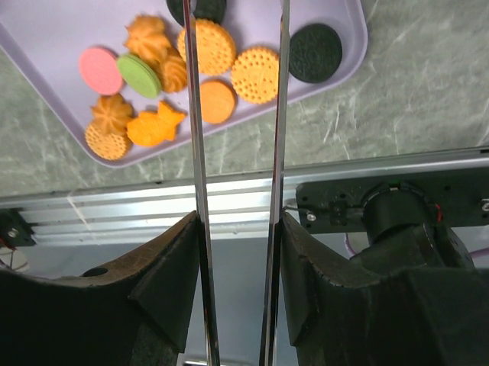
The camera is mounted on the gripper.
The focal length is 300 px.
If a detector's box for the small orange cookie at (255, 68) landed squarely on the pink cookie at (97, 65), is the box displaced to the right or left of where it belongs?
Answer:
left
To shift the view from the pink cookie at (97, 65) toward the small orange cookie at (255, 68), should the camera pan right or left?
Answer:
right
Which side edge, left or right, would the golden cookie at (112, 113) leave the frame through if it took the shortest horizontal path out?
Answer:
left
